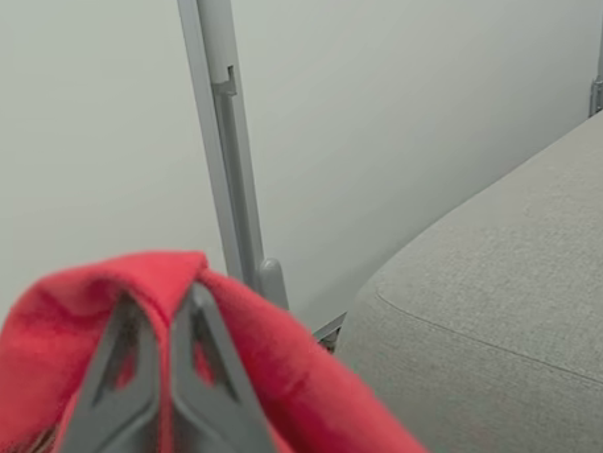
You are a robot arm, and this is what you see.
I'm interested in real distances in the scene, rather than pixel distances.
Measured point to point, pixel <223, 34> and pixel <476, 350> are 43.4 cm apart.
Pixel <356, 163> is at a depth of 97.5 cm.
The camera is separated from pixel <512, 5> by 120.8 cm.
